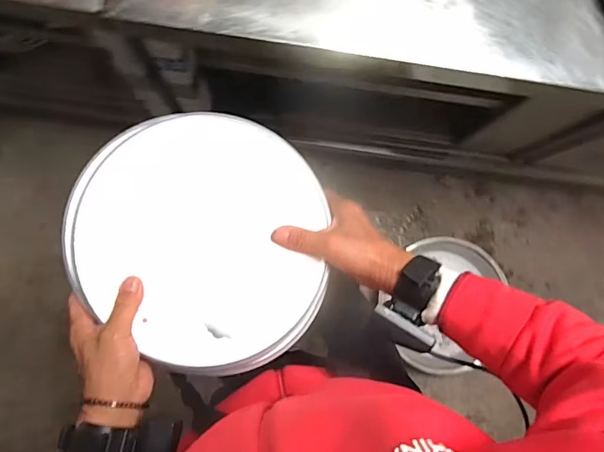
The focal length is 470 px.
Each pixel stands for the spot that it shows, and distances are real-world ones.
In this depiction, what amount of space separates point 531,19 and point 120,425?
0.728 meters

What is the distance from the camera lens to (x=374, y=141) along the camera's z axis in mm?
1305

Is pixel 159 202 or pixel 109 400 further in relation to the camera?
pixel 159 202

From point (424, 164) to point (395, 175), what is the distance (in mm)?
100

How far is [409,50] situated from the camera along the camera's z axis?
66.5cm

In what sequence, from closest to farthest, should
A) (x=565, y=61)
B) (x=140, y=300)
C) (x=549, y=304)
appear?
(x=549, y=304) < (x=140, y=300) < (x=565, y=61)

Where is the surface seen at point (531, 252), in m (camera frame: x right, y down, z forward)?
(0.710, 0.081, 1.439)

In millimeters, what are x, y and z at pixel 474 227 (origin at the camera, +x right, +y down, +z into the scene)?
(534, 5, 1439)

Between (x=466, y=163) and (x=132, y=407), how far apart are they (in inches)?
43.65

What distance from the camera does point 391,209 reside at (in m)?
1.424

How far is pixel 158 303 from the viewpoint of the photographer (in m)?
0.478

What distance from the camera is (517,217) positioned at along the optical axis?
1437 mm

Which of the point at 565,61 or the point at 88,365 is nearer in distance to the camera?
the point at 88,365

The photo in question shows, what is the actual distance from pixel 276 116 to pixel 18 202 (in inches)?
31.18

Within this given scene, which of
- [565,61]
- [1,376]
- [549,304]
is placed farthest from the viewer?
[1,376]

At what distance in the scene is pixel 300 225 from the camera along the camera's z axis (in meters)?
0.494

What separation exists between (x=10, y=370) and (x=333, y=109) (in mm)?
1201

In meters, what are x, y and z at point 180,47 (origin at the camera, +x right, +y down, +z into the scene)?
(-0.210, -0.309, 0.811)

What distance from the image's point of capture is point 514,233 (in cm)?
143.7

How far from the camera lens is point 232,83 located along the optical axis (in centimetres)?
115.6

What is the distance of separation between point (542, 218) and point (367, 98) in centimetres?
68.3

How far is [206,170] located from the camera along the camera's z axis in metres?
0.497

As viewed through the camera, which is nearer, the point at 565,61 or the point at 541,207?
the point at 565,61
